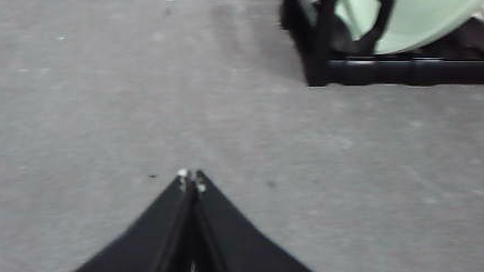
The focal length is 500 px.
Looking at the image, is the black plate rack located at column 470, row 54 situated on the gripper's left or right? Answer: right
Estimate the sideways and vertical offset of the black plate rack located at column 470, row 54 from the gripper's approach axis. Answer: right by 23.6 centimeters / down by 5.4 centimeters
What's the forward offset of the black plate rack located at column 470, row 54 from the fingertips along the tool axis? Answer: about 29.8 centimeters
